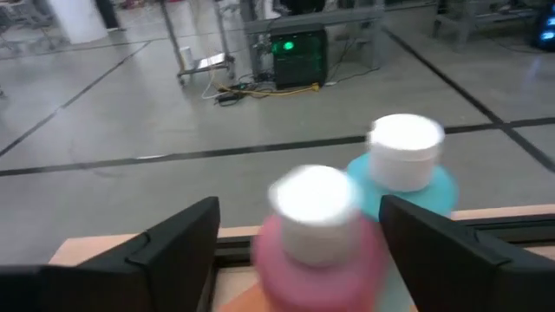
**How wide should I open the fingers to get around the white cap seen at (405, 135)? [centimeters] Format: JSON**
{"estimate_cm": 2.7}

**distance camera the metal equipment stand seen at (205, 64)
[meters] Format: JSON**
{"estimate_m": 3.030}

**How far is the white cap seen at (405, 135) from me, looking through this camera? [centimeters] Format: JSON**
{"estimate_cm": 11.2}

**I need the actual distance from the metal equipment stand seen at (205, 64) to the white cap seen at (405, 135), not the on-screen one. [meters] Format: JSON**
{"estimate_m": 3.203}

